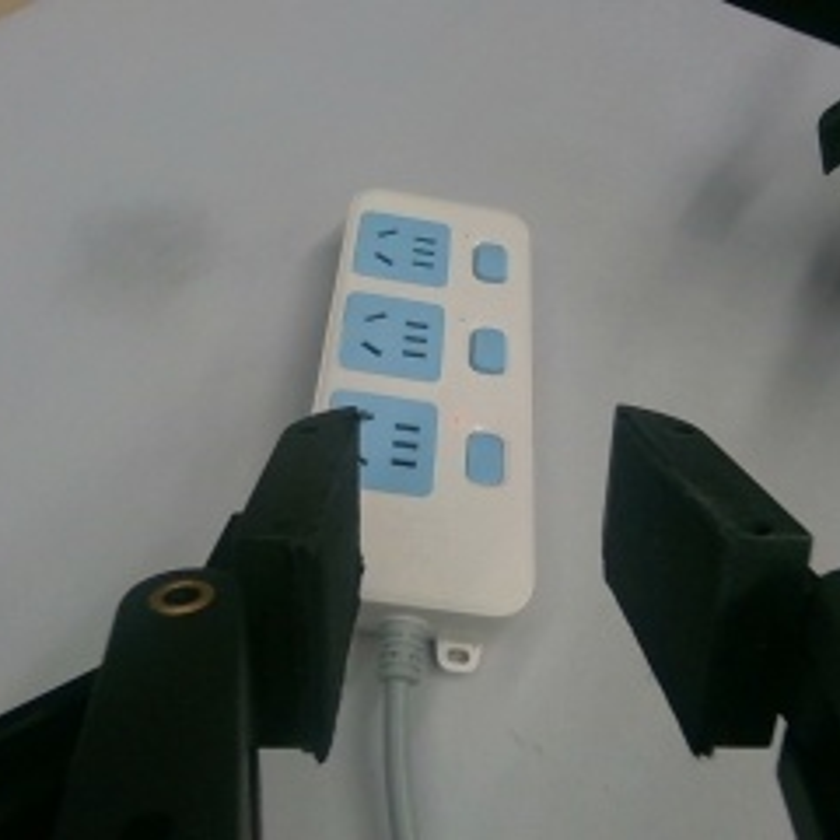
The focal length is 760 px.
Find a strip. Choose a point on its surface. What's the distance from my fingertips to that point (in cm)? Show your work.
Where the fingertips would meet: at (485, 463), depth ~ 11.2 cm
Strip: at (435, 393), depth ~ 24.3 cm
Ahead = object depth - fingertip depth = 24.3 - 11.2 = 13.1 cm
Right of the fingertips ~ -0.3 cm
Down from the fingertips ~ -1.5 cm
Distance = sqrt(ahead**2 + right**2 + down**2) = sqrt(13.1**2 + (-0.3)**2 + (-1.5)**2) = 13.2 cm
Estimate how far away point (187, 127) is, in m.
0.342
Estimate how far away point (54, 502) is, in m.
0.236
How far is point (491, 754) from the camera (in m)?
0.213
